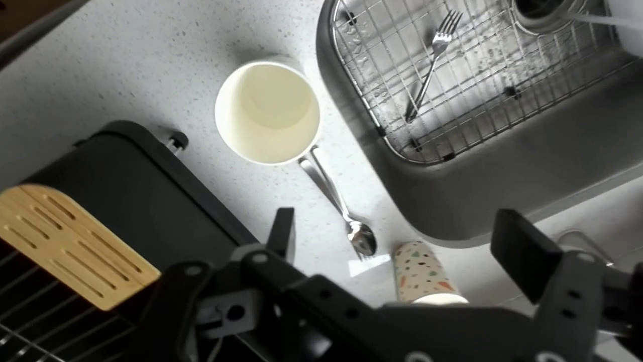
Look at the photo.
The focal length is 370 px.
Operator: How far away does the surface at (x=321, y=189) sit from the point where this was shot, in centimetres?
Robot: around 45.9 centimetres
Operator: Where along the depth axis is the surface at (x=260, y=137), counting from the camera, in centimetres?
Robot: around 36.3 centimetres
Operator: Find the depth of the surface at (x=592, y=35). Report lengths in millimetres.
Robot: around 607 millimetres
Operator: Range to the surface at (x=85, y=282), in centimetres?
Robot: around 27.0 centimetres
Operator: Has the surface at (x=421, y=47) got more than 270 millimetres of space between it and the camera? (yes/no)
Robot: yes
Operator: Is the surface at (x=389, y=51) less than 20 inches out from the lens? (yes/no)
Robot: no
